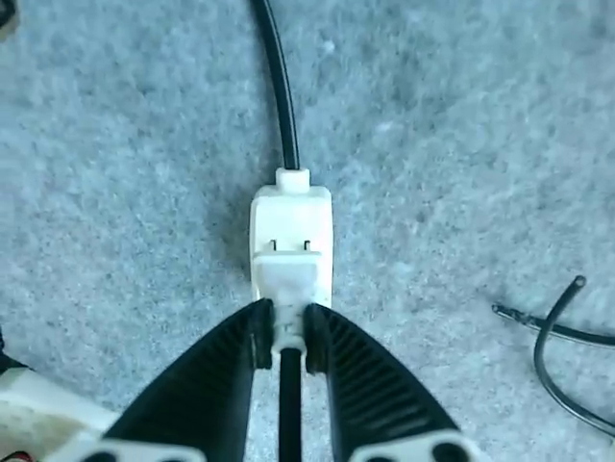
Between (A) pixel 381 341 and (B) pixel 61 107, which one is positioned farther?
(A) pixel 381 341

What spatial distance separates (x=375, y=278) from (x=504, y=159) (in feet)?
0.217

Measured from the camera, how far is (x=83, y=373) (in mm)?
197

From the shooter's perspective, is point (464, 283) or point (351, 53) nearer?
point (351, 53)

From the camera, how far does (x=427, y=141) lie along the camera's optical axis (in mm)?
153

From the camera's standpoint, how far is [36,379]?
0.630 ft

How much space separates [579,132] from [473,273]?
64 millimetres

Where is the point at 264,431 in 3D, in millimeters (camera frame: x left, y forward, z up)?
(27, 214, -98)

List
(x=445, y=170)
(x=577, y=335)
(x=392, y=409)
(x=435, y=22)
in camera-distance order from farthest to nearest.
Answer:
(x=577, y=335) → (x=445, y=170) → (x=435, y=22) → (x=392, y=409)

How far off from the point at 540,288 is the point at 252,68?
0.141m

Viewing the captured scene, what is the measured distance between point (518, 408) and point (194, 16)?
214 millimetres

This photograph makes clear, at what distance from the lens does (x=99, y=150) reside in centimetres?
15.7

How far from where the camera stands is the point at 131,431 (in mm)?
80

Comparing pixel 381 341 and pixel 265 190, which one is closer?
pixel 265 190

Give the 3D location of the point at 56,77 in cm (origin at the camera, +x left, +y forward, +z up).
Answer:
(8.9, 14.7, 5.2)

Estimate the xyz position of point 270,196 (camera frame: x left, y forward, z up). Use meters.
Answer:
(0.016, 0.140, 0.011)

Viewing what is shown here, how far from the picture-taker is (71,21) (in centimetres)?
14.0

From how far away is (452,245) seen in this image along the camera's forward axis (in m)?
0.170

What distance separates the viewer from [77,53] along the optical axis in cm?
14.4

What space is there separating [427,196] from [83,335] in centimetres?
15.7

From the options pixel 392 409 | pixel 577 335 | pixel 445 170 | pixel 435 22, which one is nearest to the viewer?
pixel 392 409

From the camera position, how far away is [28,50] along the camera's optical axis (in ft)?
0.470

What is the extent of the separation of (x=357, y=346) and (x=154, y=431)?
5.0 cm
